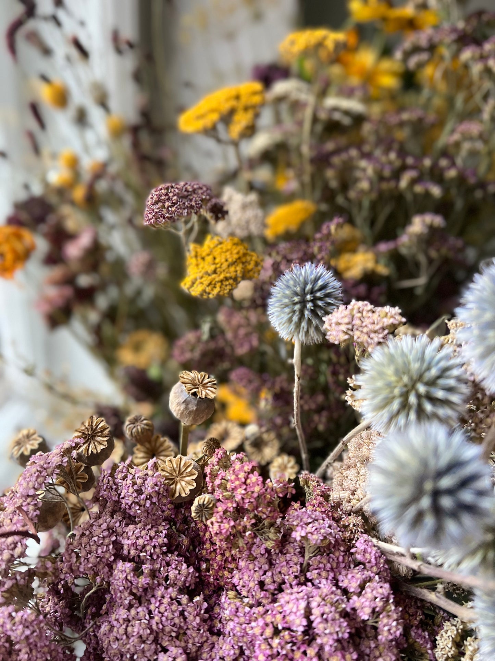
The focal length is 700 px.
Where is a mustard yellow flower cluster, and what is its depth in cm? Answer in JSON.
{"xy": [225, 110], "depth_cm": 49.2}
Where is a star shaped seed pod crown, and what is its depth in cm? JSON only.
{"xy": [94, 441], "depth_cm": 36.8}
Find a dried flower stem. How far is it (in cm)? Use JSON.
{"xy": [297, 403], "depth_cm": 38.5}
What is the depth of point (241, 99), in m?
0.497
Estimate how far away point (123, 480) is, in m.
0.365
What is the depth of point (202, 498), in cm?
36.5
